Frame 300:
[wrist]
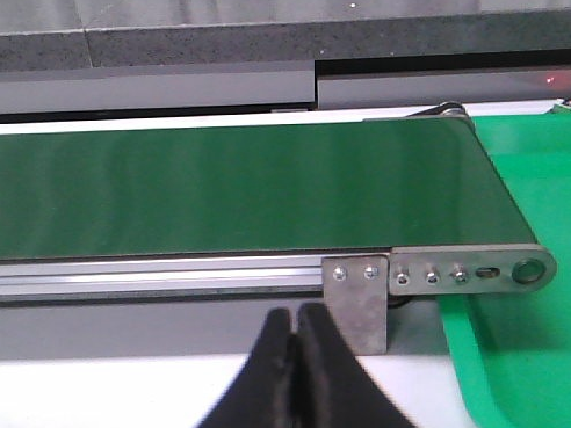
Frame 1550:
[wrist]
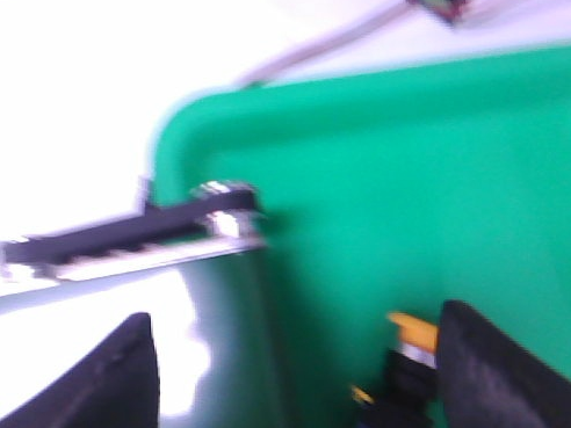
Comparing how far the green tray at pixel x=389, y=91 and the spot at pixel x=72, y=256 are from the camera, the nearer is the spot at pixel x=72, y=256.
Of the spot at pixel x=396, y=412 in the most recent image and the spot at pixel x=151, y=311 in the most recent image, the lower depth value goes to the spot at pixel x=151, y=311 in the most recent image.
